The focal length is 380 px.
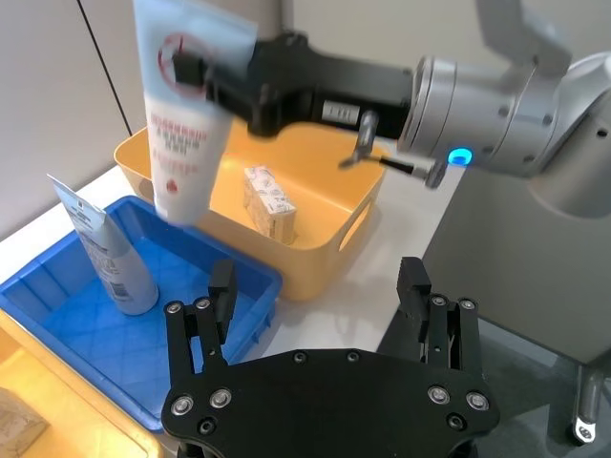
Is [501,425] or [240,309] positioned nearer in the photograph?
[240,309]

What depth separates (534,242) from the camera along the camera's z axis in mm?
1005

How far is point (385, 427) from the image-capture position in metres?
0.104

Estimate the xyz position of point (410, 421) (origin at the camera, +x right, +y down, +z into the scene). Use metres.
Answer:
(0.030, 0.054, 0.106)

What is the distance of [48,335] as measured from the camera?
13.92 inches

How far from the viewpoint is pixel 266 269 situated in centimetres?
41.0

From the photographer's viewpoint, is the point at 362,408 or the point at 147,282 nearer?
the point at 362,408

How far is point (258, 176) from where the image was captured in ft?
1.668

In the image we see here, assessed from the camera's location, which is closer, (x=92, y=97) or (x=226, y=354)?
(x=226, y=354)

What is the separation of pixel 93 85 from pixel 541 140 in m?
0.581

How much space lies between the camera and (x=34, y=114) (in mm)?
485

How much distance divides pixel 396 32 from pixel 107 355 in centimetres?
80.6

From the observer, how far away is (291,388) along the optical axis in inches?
4.58

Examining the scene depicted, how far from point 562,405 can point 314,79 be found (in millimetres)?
1428

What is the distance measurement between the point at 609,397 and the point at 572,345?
231 mm

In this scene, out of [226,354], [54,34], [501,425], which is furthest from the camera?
[501,425]

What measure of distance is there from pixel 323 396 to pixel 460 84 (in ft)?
0.554

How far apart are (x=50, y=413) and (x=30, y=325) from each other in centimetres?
9.2

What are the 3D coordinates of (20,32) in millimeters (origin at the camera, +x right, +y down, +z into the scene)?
(-332, -230, 435)

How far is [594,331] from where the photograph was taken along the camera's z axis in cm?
108.7

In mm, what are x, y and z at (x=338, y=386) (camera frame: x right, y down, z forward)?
(11, 49, 116)

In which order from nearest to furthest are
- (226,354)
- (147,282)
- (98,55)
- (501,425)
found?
1. (226,354)
2. (147,282)
3. (98,55)
4. (501,425)

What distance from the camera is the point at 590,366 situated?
1.183 meters
